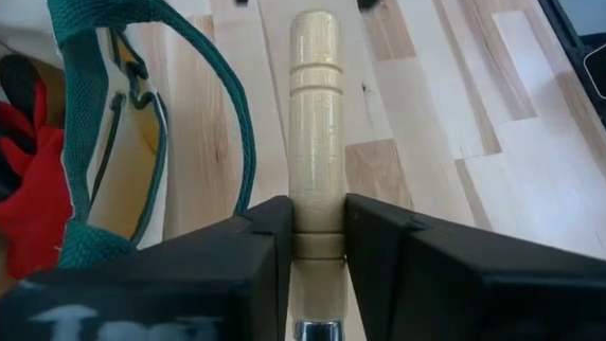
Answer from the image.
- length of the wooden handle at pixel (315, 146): 9 cm
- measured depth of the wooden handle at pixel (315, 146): 10 cm
